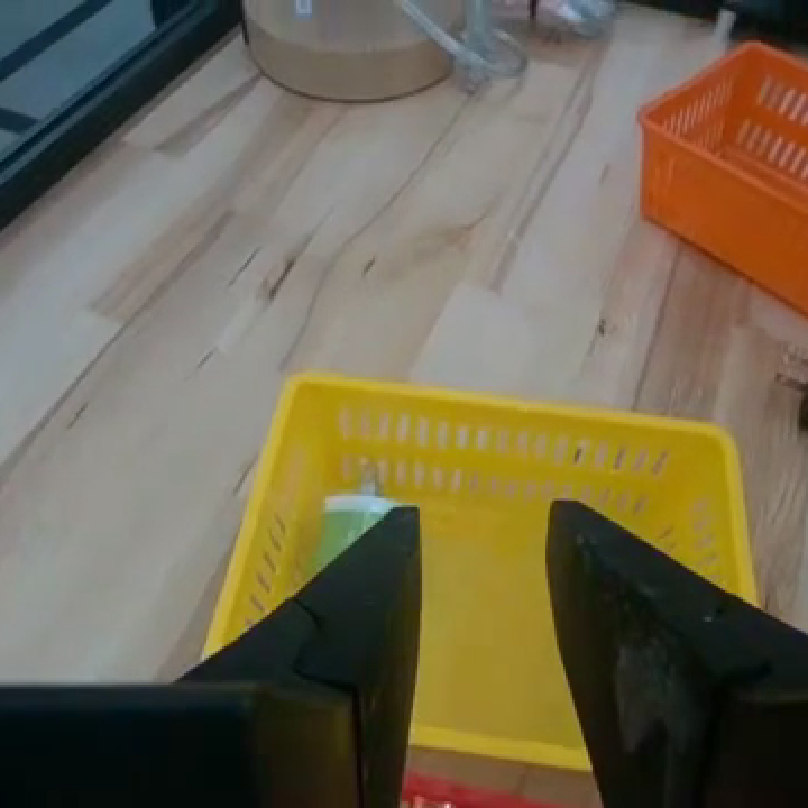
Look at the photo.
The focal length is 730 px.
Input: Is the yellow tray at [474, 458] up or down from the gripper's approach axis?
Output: Move the gripper down.
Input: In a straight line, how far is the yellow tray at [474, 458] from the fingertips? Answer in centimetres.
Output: 15.7 centimetres, roughly.
